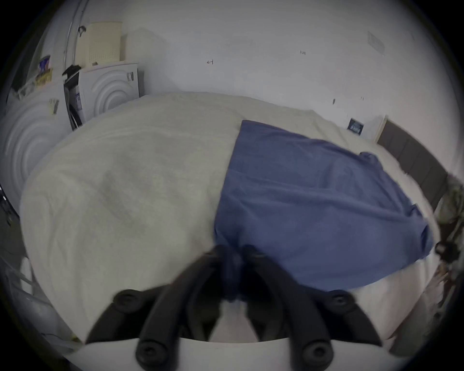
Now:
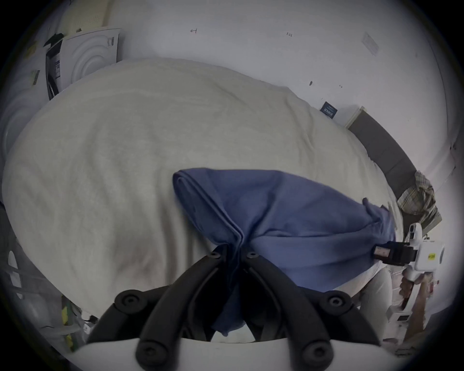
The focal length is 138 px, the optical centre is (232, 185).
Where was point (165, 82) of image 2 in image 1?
[189, 120]
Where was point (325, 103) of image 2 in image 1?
[351, 120]
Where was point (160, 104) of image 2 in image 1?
[185, 148]
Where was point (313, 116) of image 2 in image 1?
[345, 139]
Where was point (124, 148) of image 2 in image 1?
[143, 213]
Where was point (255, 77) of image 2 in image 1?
[279, 103]
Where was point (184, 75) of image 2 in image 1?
[209, 110]
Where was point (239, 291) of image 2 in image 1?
on the gripper
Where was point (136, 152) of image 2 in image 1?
[160, 221]
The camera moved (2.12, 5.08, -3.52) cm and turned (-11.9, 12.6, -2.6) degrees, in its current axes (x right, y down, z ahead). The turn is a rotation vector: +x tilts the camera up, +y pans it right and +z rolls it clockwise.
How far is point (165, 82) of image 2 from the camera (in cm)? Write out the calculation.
Same point in image 1: (189, 120)
Lens distortion: too large to triangulate
Estimated depth ≈ 28.2 cm
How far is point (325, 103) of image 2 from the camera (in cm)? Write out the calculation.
Same point in image 1: (351, 120)
Lens distortion: too large to triangulate
Estimated depth ≈ 90.0 cm
